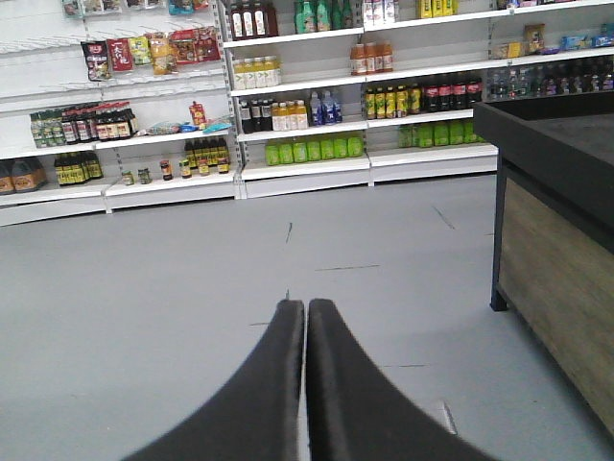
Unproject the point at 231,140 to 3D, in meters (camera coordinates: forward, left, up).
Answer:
(3.493, 0.535, 0.555)

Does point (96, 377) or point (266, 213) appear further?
point (266, 213)

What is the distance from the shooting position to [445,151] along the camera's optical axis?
3250 millimetres

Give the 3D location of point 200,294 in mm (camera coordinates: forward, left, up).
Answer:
(2073, 455, -342)

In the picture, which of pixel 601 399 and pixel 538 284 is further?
pixel 538 284

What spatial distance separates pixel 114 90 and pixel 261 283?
2096 mm

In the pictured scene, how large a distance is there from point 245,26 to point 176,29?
0.579 metres

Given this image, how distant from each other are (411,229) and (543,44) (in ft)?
5.597

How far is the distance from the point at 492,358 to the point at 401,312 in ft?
1.225

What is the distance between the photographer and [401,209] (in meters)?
2.736

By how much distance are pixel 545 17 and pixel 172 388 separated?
3.218 meters

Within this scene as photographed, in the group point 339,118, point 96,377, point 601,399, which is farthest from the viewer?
point 339,118

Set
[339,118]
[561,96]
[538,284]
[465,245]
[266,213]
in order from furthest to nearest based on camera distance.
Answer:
[339,118] → [266,213] → [465,245] → [561,96] → [538,284]

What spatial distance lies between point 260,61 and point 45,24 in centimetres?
150.0

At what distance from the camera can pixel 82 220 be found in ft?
10.458

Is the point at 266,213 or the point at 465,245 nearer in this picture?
the point at 465,245

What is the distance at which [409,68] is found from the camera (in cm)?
331.9

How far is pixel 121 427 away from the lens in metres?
1.389

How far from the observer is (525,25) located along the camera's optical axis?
320.0cm

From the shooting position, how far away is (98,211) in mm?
3290

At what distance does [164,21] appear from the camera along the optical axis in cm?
321.4

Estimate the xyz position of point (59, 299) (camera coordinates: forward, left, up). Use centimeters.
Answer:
(217.7, 110.9, -37.7)

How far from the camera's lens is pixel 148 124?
11.442ft
